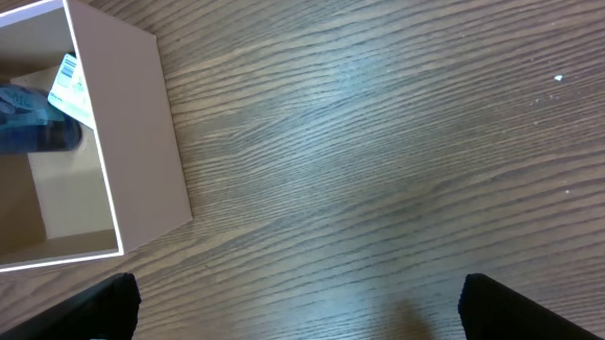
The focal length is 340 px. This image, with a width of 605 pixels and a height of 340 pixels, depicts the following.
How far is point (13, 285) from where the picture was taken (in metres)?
0.388

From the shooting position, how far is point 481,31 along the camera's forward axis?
274 millimetres

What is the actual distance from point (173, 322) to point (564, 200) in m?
0.383

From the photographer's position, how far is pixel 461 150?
0.286 metres

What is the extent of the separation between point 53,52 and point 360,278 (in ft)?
1.184

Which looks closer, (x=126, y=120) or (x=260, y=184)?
(x=126, y=120)

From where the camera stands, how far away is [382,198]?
30.2cm

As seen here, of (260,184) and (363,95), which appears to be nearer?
(363,95)

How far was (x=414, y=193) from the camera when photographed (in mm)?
297

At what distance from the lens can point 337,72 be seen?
297 millimetres

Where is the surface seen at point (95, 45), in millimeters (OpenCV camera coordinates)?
(-152, -92, 242)

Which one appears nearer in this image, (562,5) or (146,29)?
(562,5)

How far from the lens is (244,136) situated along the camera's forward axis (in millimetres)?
319

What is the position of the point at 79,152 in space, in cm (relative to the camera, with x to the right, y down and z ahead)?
(-23.6, -1.8, 35.1)

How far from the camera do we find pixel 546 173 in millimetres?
277

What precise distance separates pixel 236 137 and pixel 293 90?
70 millimetres

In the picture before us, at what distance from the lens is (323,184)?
0.310 metres

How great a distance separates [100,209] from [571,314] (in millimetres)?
451

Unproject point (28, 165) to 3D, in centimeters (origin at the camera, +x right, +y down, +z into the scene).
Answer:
(-30.2, -0.5, 36.3)

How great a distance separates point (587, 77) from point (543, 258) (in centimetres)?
14.7

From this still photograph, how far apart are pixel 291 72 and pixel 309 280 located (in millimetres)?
194
